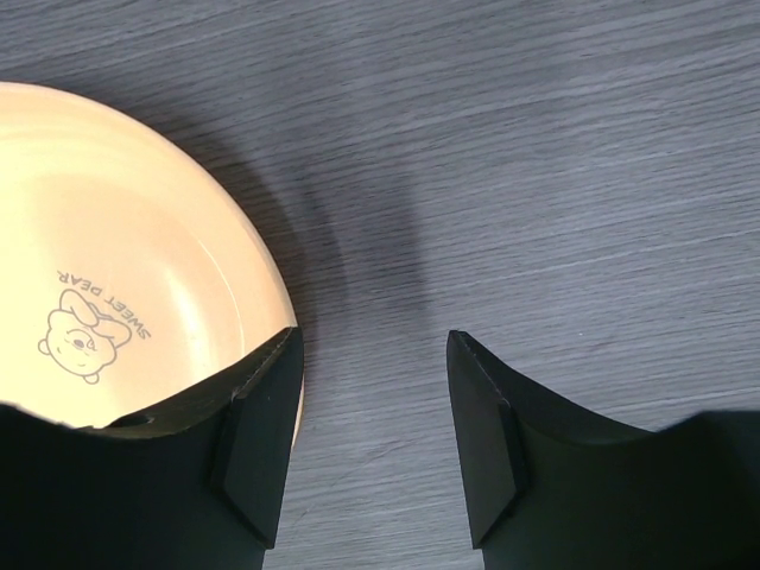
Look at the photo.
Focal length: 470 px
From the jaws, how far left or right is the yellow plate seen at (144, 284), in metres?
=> Just about 0.095 metres left.
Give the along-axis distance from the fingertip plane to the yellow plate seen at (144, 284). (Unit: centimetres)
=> 3.9 centimetres in the pointing direction.
